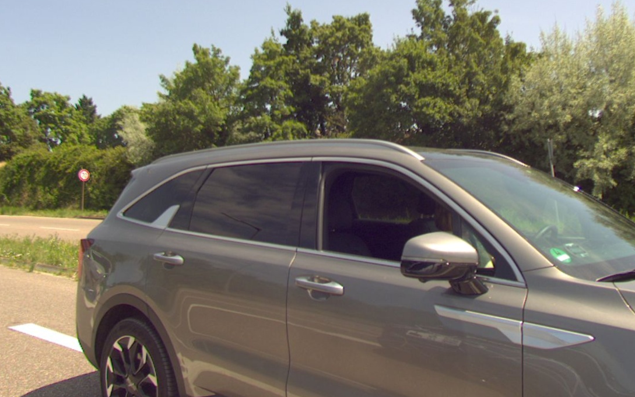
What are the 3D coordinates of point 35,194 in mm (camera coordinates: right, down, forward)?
(-20264, -302, 42164)

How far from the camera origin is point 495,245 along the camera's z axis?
3.32 m

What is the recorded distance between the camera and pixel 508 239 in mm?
3451

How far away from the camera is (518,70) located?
2424 cm

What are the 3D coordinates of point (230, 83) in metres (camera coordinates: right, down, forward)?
(-4.52, -5.86, 30.32)

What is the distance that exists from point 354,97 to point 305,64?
796 centimetres

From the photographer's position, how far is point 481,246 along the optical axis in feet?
10.5

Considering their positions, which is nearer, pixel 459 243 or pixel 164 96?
pixel 459 243

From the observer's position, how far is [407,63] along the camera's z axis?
22829 mm

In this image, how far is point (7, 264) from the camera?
11.7 m

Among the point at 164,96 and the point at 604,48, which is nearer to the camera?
the point at 604,48

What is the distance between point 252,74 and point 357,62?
546 centimetres

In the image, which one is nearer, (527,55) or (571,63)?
(571,63)

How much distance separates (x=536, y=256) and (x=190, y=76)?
90.1 feet

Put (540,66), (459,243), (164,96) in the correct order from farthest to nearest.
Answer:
(164,96), (540,66), (459,243)

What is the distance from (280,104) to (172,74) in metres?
8.63

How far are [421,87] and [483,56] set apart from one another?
3.67 metres

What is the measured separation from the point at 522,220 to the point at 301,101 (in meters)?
28.0

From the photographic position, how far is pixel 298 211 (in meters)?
4.15

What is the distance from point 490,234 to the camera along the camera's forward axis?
11.1 feet

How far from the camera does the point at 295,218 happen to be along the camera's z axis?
158 inches

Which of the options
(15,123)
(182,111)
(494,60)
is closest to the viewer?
(494,60)

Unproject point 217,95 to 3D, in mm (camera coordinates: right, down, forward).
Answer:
(-5494, -5505, 32062)
